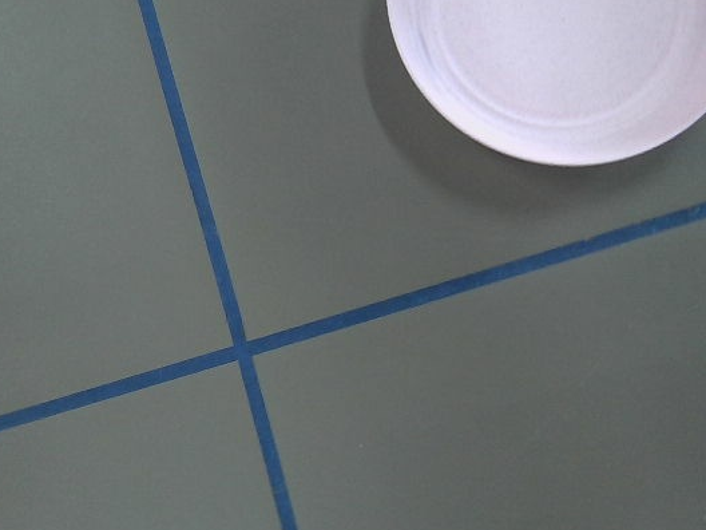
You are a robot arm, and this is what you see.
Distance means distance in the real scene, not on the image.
How far does pixel x=318, y=392 sit from pixel x=66, y=399? 17.2 cm.
How far does pixel x=40, y=166 sit from pixel x=217, y=416? 21.2 cm.
How far does pixel x=321, y=427 sit from pixel x=703, y=54? 33.6 cm.
How far from the camera would you say pixel x=321, y=427 is? 40.9 cm.
what depth is pixel x=703, y=54 at 38.4 cm.
In this photo, does pixel x=217, y=416 lie less than 20 cm from the point the shot was taken from? Nope.
does pixel x=40, y=166 sit further than 80 cm away from the lens Nope.
